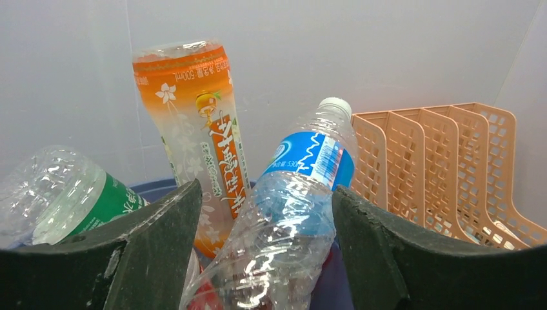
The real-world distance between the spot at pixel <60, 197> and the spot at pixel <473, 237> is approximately 66.8 cm.
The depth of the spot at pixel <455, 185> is 49.9 cm.
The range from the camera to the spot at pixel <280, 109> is 48.9 cm.
